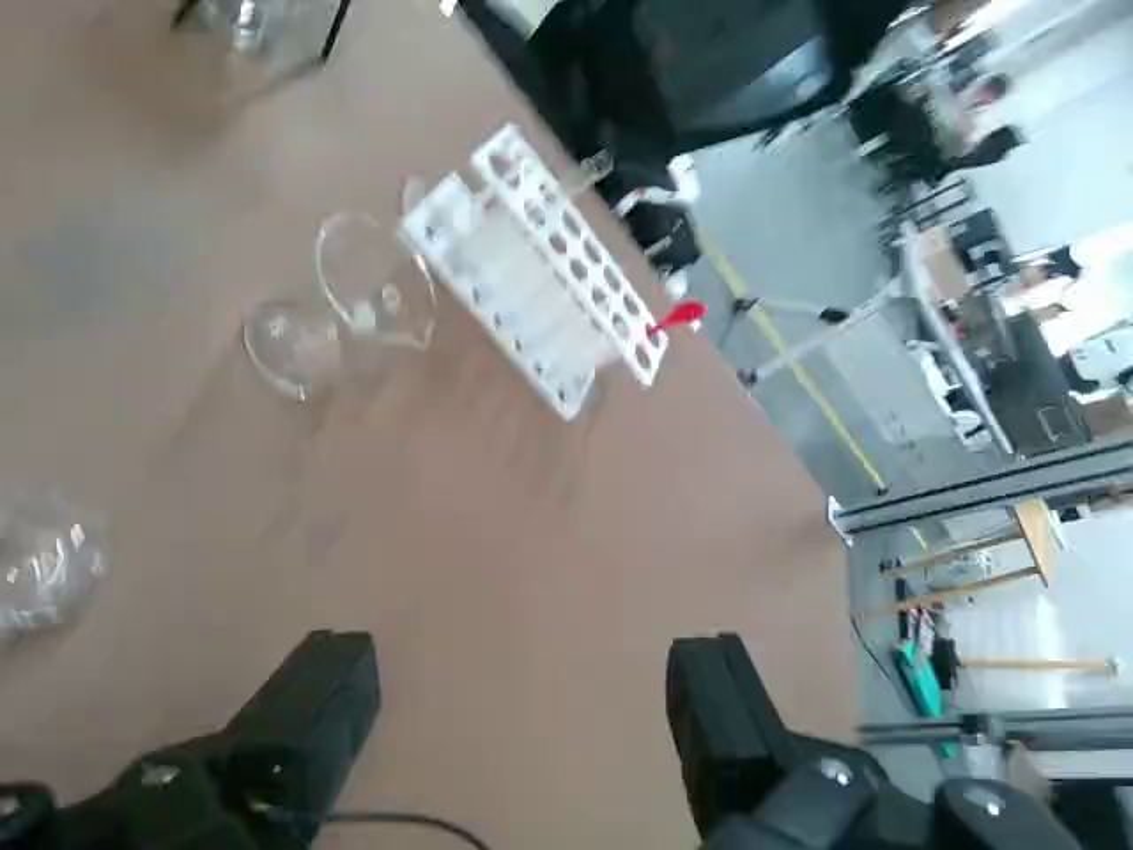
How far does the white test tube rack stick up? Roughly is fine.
It stands 10 cm high.
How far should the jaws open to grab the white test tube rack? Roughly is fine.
It measures about 12 cm.
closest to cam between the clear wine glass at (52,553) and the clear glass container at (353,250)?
The closer one is the clear wine glass.
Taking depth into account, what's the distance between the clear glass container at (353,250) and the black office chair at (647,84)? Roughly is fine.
Around 107 cm.
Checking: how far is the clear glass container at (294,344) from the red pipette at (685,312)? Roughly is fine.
The distance is about 31 cm.
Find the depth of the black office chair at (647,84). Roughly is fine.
I'd say 136 cm.
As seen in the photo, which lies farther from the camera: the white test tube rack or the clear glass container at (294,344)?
The white test tube rack is farther.
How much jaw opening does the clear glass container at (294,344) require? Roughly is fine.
About 6 cm across.
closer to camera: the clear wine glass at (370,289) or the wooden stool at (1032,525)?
I'd say the clear wine glass.
